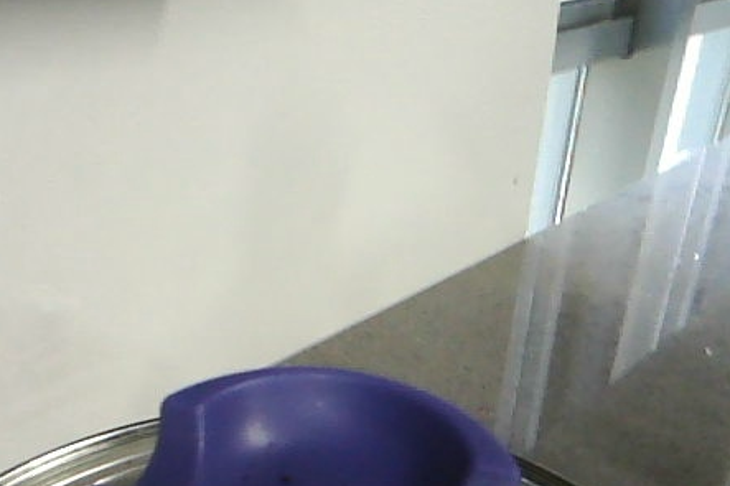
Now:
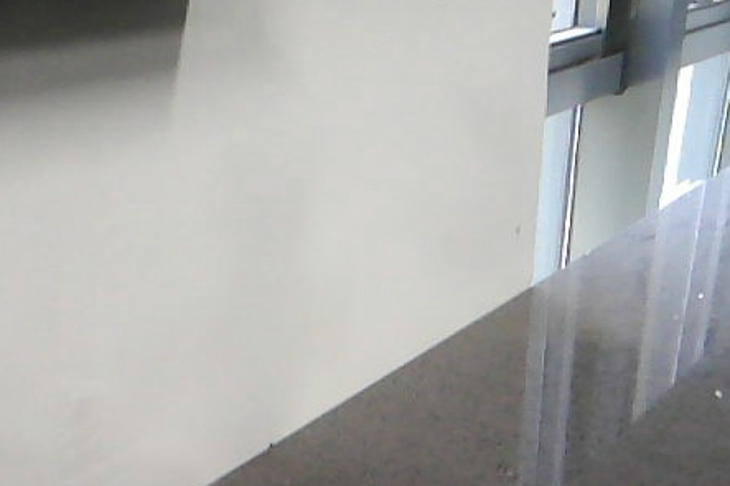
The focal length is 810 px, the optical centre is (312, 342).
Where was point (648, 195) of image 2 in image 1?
[647, 159]
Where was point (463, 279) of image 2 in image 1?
[457, 222]
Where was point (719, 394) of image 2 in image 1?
[709, 352]
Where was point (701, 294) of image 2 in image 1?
[696, 255]
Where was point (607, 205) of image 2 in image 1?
[605, 171]
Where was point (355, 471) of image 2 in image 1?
hidden
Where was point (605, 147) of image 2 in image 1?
[607, 111]
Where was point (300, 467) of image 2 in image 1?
hidden
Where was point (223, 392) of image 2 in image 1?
[201, 316]
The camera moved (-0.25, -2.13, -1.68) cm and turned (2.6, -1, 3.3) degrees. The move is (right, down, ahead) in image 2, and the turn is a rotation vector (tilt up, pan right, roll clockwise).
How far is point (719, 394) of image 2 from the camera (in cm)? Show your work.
Match in image 1: (709, 352)
Lens distortion: small
With the camera's turn undone = (709, 352) rotated by (-2.6, 1, -3.3) degrees = (728, 366)
Parallax in y = 366 - 394 = -28 px
Pixels from centre = 366 - 342 = 24 px
Depth = (focal length × move down - pixels from centre × move ahead) / parallax = (810 × (-2.13) - 24 × (-1.68)) / (-28) = (-1725.3 - (-40.32)) / (-28) = -1684.98 / (-28) = 60.2 cm
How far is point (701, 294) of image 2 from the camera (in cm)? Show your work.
Match in image 1: (696, 255)
Lens distortion: small
With the camera's turn undone = (696, 255) rotated by (-2.6, 1, -3.3) degrees = (707, 269)
Parallax in y = 269 - 294 = -25 px
Pixels from centre = 269 - 342 = -73 px
Depth = (focal length × move down - pixels from centre × move ahead) / parallax = (810 × (-2.13) - (-73) × (-1.68)) / (-25) = (-1725.3 - 122.64) / (-25) = -1847.94 / (-25) = 73.9 cm
